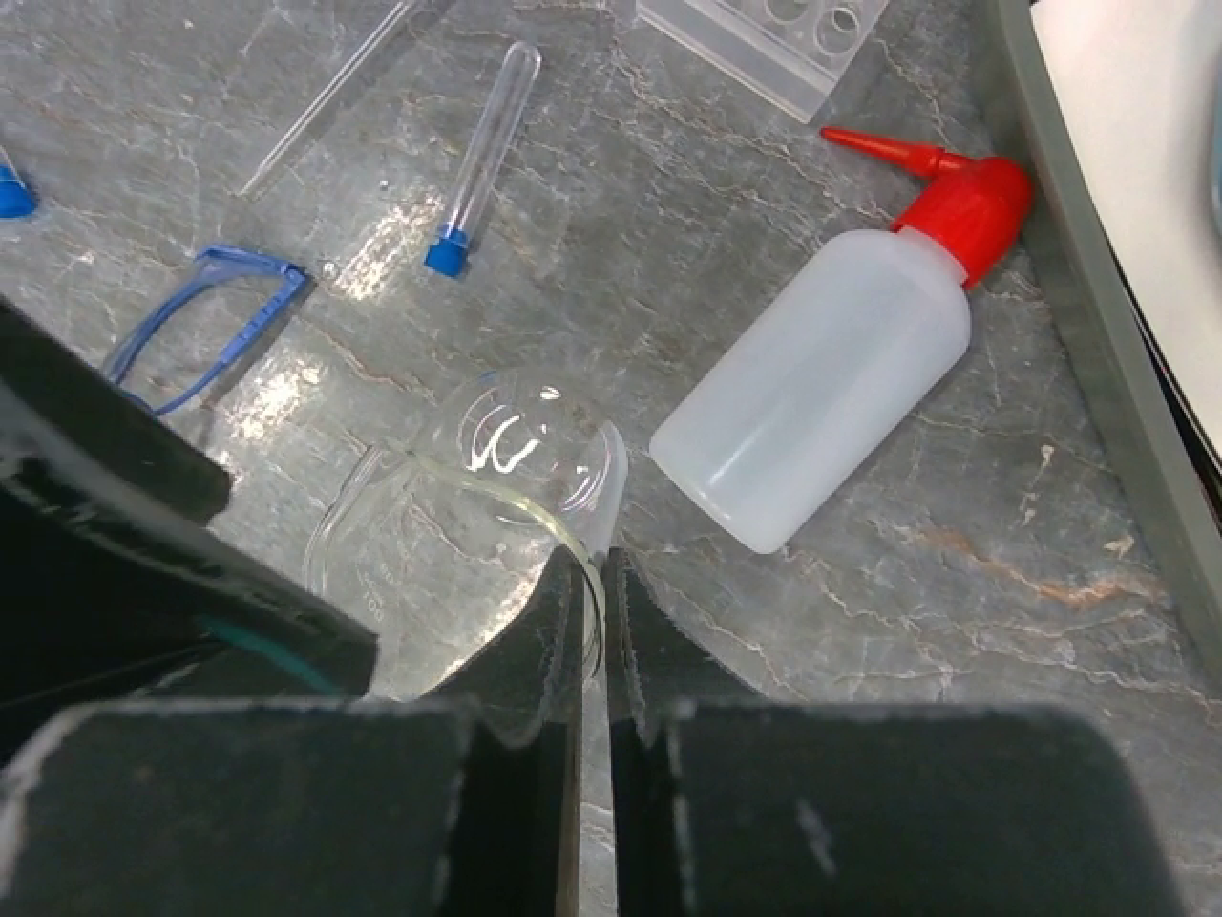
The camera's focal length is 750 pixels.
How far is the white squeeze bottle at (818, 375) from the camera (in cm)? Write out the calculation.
True span ≈ 14.9 cm
Edges: (731, 534), (944, 149)
Apparent span = √((944 − 731)² + (534 − 149)²) = 440 px
Depth = focal length × true span / apparent span = 750 × 14.9 / 440 = 25.4 cm
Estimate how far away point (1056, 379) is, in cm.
28.2
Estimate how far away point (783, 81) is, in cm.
25.2
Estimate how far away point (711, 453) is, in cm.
24.1
